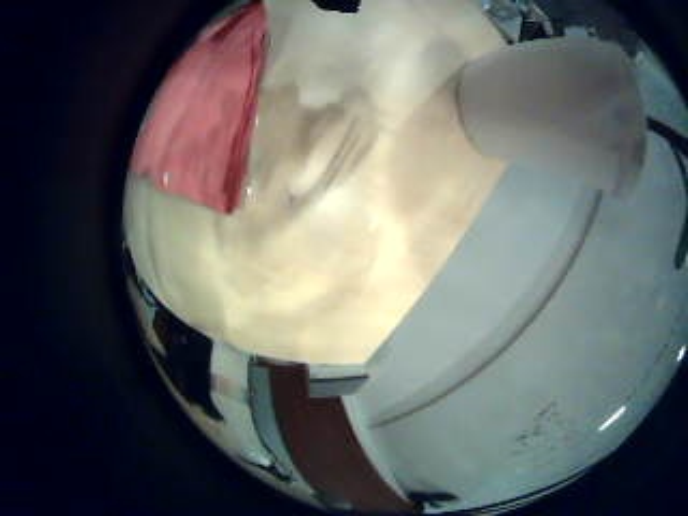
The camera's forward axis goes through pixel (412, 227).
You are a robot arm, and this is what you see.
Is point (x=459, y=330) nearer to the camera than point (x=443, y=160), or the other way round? point (x=443, y=160)
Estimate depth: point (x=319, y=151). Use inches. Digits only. 5.4
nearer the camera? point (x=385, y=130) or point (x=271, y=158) point (x=271, y=158)
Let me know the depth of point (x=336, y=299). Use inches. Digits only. 8.6
